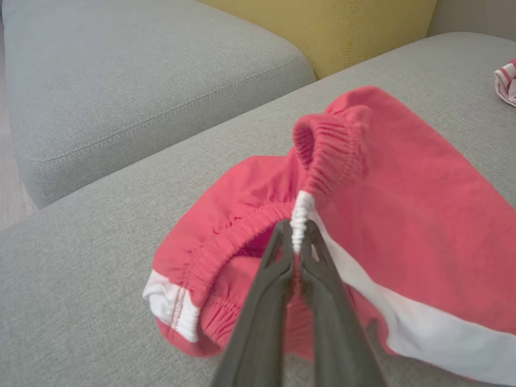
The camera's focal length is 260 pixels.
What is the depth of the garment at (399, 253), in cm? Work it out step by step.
Real span ≈ 12.9 cm
Edge pixels: (390, 351), (413, 113)
Apparent span = √((413 − 390)² + (351 − 113)²) = 239 px
Depth = focal length × real span / apparent span = 260 × 12.9 / 239 = 14.0 cm
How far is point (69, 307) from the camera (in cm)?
17.9
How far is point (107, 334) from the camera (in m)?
0.166
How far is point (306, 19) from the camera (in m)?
0.550
